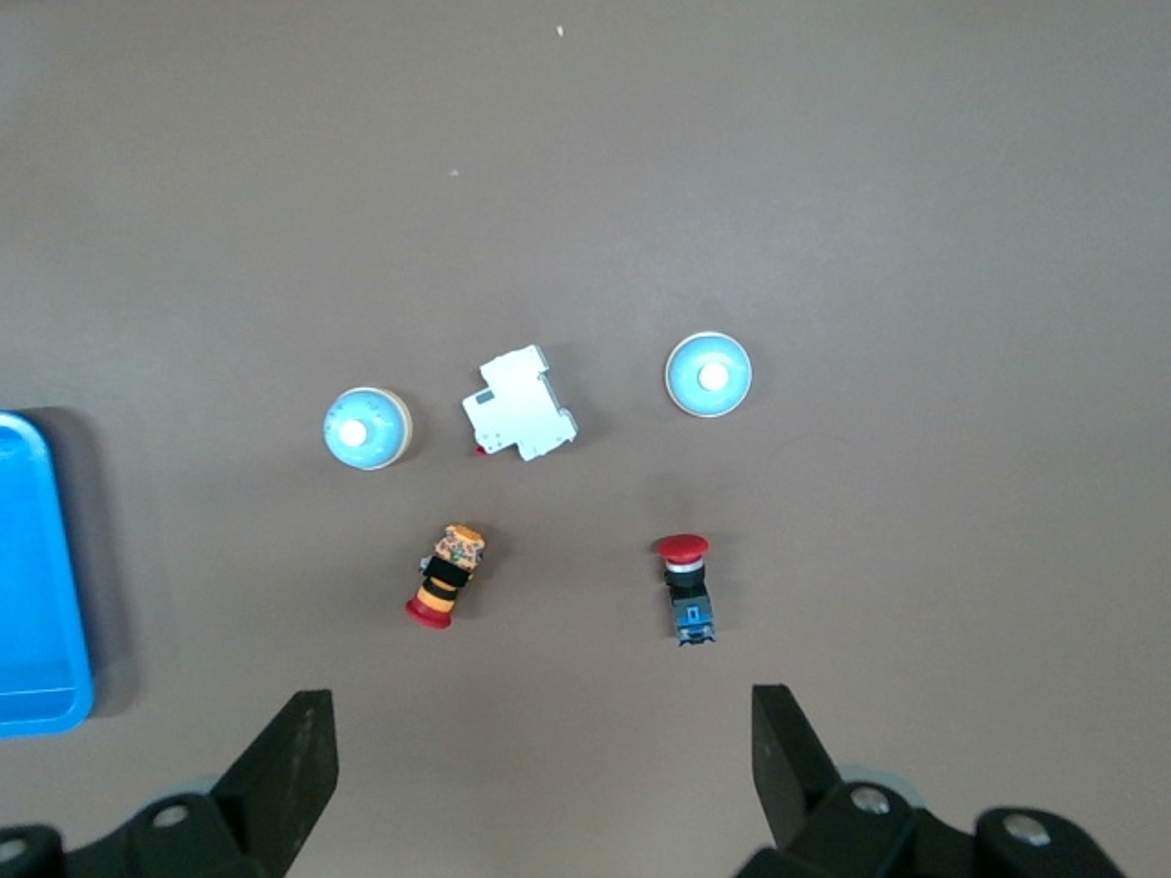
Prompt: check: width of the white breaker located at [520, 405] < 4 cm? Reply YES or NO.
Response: NO

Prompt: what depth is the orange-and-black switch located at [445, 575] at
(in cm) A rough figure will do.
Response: The depth is 54 cm.

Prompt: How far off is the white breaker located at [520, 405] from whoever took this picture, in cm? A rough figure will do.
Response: Looks like 51 cm.

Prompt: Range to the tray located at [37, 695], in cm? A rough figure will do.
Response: Roughly 59 cm from the viewpoint.

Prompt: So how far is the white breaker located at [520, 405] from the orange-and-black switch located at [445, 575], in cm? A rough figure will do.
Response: Roughly 14 cm in a straight line.

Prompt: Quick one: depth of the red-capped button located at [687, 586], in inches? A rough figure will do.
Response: It's roughly 21 in from the lens.

